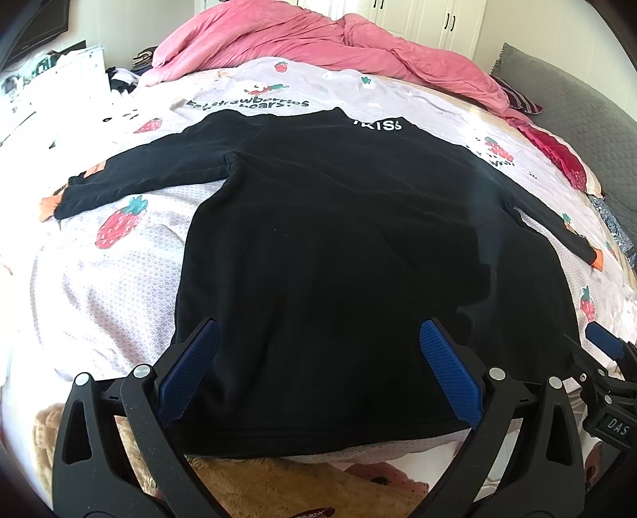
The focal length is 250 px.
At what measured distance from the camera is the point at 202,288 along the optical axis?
0.495 ft

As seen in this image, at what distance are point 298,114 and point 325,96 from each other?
0.122 m

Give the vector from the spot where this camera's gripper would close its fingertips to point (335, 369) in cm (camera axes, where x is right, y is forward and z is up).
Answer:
(1.1, 0.8, -3.6)

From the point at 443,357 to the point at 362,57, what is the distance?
3.755 ft

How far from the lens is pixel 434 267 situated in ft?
0.634

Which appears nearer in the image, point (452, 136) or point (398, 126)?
point (398, 126)

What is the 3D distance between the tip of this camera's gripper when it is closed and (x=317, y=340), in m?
0.025

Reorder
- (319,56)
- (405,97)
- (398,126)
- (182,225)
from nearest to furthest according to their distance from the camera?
(182,225), (398,126), (405,97), (319,56)

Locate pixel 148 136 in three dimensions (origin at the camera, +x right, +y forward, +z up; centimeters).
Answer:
(-27.9, 29.7, 19.2)

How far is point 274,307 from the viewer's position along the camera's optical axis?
15.3 cm

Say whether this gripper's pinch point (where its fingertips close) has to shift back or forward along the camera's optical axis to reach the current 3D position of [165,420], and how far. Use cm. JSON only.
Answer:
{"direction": "back", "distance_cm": 7.7}

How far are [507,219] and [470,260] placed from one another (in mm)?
138

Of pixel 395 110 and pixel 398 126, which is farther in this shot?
pixel 395 110

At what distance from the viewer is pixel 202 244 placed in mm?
163

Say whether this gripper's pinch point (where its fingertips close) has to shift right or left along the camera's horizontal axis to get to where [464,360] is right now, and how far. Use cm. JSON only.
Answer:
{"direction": "right", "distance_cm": 5.4}

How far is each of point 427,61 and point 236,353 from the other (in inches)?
51.91

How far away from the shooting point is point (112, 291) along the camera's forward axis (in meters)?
0.148

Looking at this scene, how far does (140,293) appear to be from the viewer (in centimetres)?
15.1

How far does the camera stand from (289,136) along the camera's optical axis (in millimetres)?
306

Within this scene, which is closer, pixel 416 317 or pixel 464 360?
pixel 464 360

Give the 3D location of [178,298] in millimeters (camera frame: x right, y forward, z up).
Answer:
(-96, 148, -30)

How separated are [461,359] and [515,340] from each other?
0.150 meters

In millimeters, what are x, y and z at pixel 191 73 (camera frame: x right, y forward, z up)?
(-516, 697, 736)

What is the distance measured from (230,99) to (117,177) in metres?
0.307

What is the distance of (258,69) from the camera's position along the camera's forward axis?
0.586 meters

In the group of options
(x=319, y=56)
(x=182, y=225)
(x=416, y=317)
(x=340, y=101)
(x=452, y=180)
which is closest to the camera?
(x=416, y=317)

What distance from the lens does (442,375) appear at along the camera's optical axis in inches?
3.24
